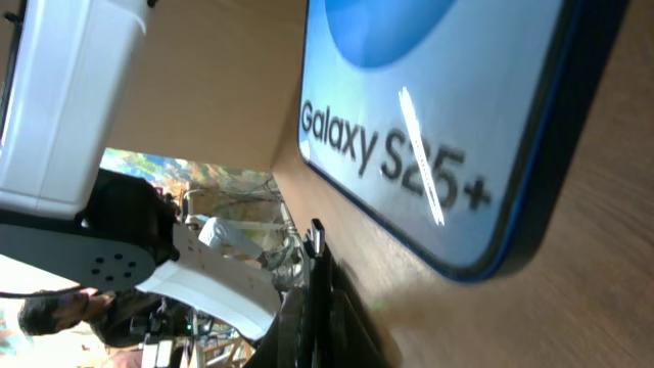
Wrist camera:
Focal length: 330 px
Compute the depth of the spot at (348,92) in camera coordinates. Looks like 3.0 inches.
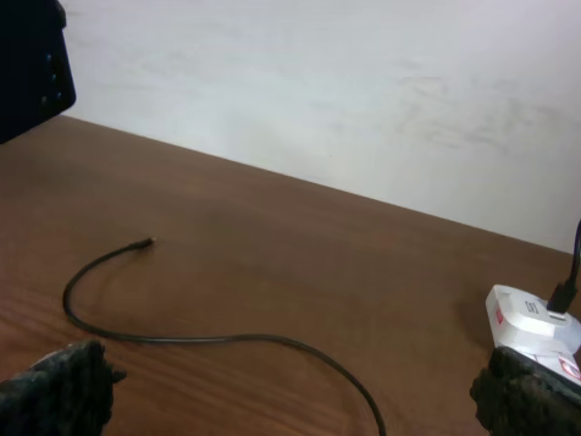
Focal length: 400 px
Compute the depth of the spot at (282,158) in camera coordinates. Looks like 25.2 inches.
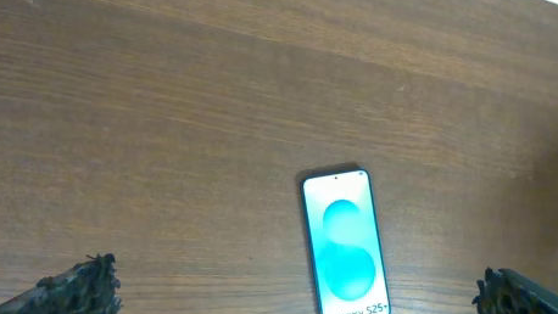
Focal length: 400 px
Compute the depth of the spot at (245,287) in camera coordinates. Looks like 15.2 inches.
